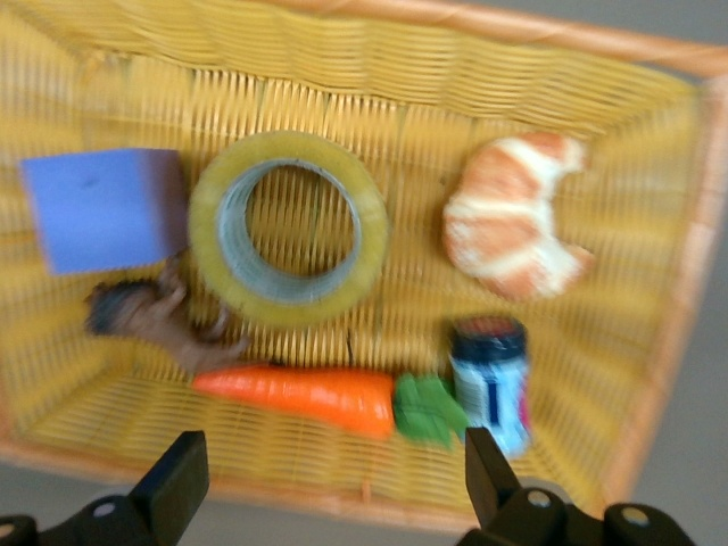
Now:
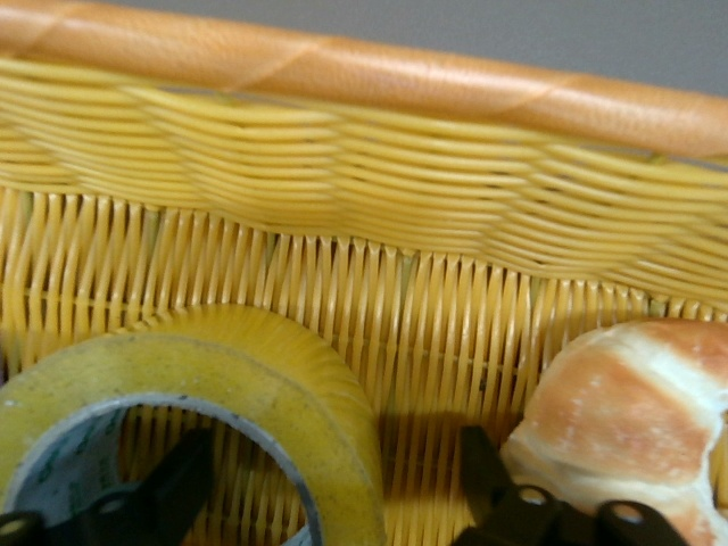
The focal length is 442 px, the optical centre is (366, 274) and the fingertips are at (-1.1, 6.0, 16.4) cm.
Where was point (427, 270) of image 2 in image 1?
[413, 114]
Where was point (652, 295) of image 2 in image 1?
[534, 126]
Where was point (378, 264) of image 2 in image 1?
[386, 111]
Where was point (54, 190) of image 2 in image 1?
[206, 68]
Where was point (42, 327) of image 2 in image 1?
[201, 148]
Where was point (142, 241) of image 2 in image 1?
[255, 98]
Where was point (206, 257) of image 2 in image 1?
[291, 108]
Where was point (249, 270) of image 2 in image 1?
[315, 115]
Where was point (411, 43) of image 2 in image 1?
out of view
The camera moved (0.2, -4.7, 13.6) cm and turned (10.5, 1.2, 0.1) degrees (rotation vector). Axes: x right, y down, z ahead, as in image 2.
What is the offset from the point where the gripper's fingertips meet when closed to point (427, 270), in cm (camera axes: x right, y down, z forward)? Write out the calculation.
Match in image 1: (413, 114)
Lens distortion: small
Corrected for the turn = (413, 114) rotated by (-10.5, -1.2, -0.1) degrees = (401, 201)
Shift in y = 201 - 270 = -69 px
Pixels from centre = 201 - 274 = -73 px
Depth = (focal length * move down - pixels from centre * move ahead) / shift = (442 * (-4.7) - (-73) * 13.6) / (-69) = (-2077.4 - (-992.8)) / (-69) = -1084.6 / (-69) = 15.7 cm
Right of the camera = (x - centre x) * depth / focal length = (427 - 366) * 15.7 / 442 = 2.2 cm
Down from the camera = (y - centre y) * depth / focal length = (270 - 274) * 15.7 / 442 = -0.1 cm
From the fingertips = (right, down, depth) - fingertips = (2.2, -0.1, 15.7) - (-1.1, 6.0, 16.4) = (3.3, -6.1, -0.7) cm
Would closing now pinch that exact spot? no
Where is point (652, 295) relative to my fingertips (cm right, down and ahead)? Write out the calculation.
Match in image 1: (534, 126)
Lens distortion: small
Corrected for the turn = (534, 126) rotated by (-10.5, -1.2, -0.1) degrees = (516, 212)
Shift in x = 516 - 652 = -136 px
Pixels from centre = 516 - 366 = 150 px
Depth = (focal length * move right - pixels from centre * move ahead) / shift = (442 * 0.2 - 150 * 13.6) / (-136) = (88.4 - 2040) / (-136) = -1951.6 / (-136) = 14.3 cm
Right of the camera = (x - centre x) * depth / focal length = (652 - 366) * 14.3 / 442 = 9.3 cm
Down from the camera = (y - centre y) * depth / focal length = (295 - 274) * 14.3 / 442 = 0.7 cm
From the fingertips = (right, down, depth) - fingertips = (9.3, 0.7, 14.3) - (-1.1, 6.0, 16.4) = (10.4, -5.3, -2.1) cm
Would closing now pinch that exact spot? no
